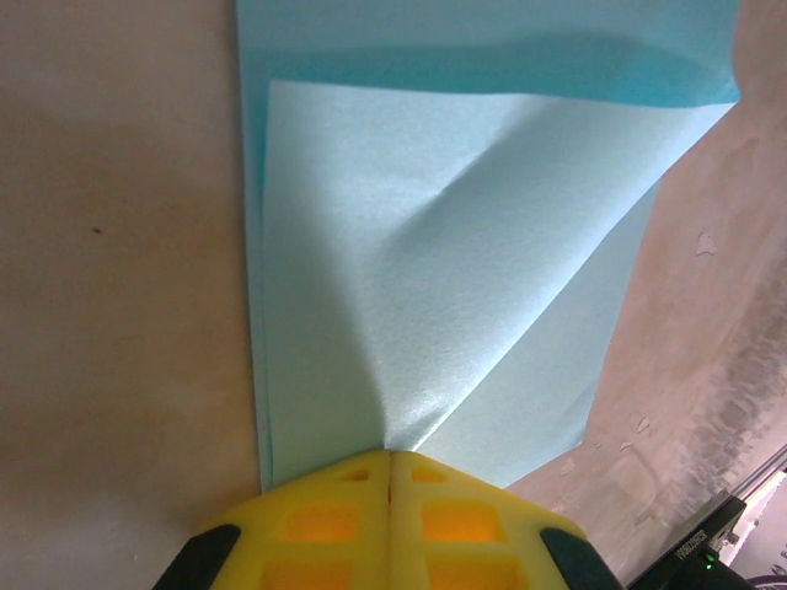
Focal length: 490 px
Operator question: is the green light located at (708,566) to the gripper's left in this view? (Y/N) N.
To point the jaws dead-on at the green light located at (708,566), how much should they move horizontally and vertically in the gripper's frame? Right by 0.223 meters, down by 0.242 meters.
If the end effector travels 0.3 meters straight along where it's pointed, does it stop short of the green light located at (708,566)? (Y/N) N.
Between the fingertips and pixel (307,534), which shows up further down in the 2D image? Pixel (307,534).
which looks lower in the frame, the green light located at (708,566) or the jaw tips The green light located at (708,566).
